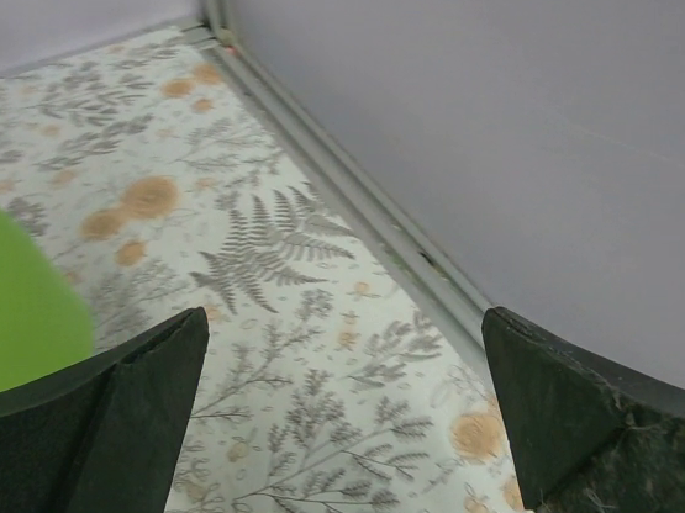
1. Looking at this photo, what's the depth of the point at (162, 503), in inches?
4.5 in, roughly.
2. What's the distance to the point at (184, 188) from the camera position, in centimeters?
Looks like 39.8 cm.
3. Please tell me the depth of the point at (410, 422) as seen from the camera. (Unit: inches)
Roughly 11.6 in.
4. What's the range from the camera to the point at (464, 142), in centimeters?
Estimated at 33.8 cm.
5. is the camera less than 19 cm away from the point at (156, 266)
no
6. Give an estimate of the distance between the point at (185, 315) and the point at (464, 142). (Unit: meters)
Close to 0.258 m.
